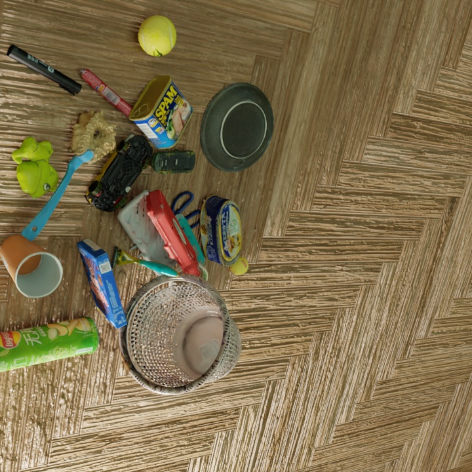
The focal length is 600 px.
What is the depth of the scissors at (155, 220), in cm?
119.3
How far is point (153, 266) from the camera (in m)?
1.126
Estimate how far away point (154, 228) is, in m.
1.089
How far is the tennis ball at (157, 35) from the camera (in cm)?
101.6
